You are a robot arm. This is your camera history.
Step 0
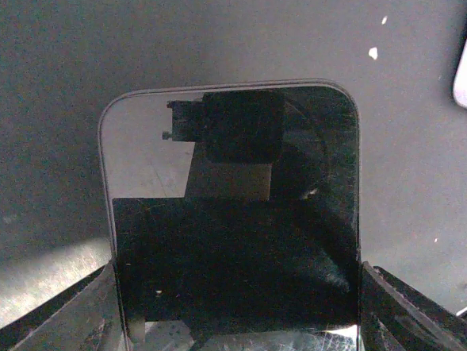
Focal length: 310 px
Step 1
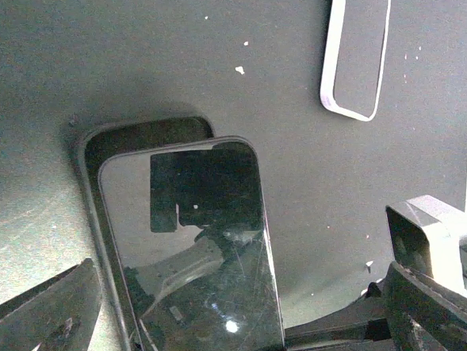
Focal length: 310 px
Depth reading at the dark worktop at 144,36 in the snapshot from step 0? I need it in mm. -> Around 108 mm.
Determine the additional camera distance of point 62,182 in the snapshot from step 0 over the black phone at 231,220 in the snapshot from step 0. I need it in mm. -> Around 22 mm.
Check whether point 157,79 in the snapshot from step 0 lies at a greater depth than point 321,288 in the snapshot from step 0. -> Yes.
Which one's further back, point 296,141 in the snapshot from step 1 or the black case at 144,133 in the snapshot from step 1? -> Point 296,141 in the snapshot from step 1.
